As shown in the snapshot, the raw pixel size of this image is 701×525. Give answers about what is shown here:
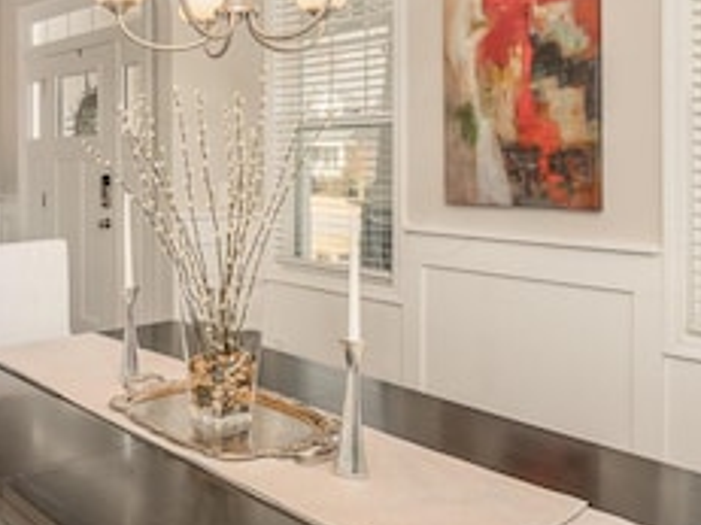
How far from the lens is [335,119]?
3.88m

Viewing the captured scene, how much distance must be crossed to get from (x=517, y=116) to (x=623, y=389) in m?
0.99

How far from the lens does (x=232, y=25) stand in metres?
1.98

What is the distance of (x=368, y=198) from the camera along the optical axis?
12.4 ft

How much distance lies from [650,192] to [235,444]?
1.78m

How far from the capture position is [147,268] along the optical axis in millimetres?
4466

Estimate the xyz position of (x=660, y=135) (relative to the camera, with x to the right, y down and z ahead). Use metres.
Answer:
(0.94, -0.42, 2.88)

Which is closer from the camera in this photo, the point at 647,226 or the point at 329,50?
the point at 647,226

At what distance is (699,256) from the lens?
288 centimetres

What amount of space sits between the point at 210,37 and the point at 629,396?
186 cm

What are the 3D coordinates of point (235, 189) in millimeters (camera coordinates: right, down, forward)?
(-253, -157, 1753)

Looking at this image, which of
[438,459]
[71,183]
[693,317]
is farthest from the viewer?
[71,183]

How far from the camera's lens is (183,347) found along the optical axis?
251 cm

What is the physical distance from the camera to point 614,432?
10.1 ft

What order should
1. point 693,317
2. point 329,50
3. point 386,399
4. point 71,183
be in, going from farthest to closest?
point 71,183 > point 329,50 > point 693,317 > point 386,399

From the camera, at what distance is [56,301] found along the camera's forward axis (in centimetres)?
280

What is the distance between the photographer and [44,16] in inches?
212

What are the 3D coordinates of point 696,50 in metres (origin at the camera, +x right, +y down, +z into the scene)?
(1.03, -0.67, 2.80)

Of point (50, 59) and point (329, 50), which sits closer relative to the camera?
point (329, 50)

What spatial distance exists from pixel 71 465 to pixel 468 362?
2.07 metres

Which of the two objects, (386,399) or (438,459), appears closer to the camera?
(438,459)

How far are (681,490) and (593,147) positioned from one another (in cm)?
157

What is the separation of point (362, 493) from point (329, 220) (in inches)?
97.1
